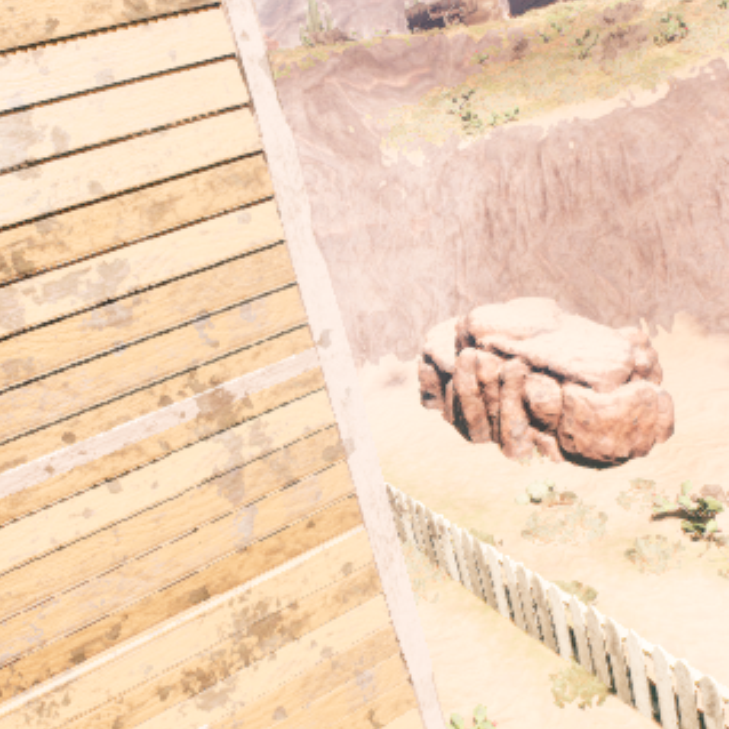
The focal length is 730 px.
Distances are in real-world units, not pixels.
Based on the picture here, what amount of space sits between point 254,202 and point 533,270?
14.4 meters

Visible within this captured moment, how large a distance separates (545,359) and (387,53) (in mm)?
16139

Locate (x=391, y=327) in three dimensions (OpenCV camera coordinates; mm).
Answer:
(585, -909, 18352)

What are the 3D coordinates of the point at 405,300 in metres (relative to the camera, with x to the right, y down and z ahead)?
(0.93, -1.60, 18.46)

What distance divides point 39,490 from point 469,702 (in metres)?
6.15

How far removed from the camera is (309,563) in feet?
12.9

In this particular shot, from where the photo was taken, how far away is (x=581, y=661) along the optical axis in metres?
7.88

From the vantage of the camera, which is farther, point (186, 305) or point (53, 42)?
point (186, 305)

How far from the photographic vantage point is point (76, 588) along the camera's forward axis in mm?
3335

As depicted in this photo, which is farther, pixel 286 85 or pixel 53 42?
pixel 286 85

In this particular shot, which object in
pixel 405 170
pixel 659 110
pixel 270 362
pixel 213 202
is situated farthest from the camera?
pixel 405 170

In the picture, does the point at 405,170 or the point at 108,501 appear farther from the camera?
the point at 405,170

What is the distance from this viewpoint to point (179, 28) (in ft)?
10.3

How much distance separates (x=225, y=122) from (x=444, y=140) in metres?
17.4

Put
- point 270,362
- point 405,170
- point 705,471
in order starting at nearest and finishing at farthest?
point 270,362
point 705,471
point 405,170

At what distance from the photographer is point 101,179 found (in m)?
3.07

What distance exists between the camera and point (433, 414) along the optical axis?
1501cm

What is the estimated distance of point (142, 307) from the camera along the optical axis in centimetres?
326

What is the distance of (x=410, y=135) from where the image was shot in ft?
68.7

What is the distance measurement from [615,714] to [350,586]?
468 cm

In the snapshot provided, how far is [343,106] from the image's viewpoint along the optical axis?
2209 cm

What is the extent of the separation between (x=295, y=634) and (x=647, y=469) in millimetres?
8698

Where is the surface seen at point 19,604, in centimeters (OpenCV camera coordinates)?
(-159, 110, 320)
